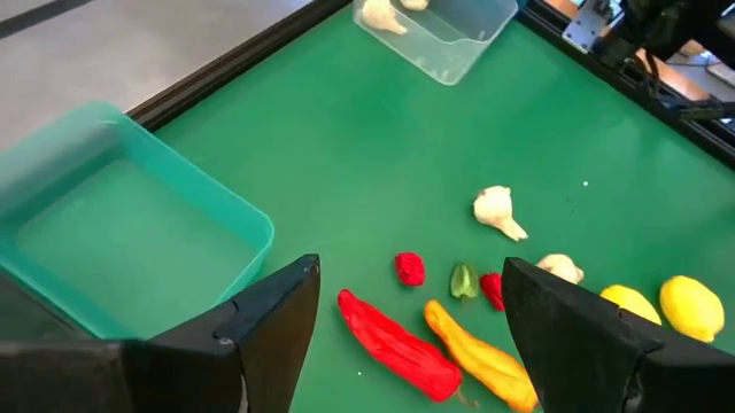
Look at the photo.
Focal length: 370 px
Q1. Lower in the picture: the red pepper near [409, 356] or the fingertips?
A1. the red pepper near [409, 356]

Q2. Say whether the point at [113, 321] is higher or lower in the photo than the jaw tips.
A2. lower

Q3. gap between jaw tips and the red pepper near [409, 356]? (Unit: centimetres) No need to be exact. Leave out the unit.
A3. 22

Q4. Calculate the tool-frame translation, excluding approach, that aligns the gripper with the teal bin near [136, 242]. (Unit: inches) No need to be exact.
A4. left by 8, then down by 3

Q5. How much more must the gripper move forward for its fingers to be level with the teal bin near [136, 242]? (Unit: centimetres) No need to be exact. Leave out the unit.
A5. 18

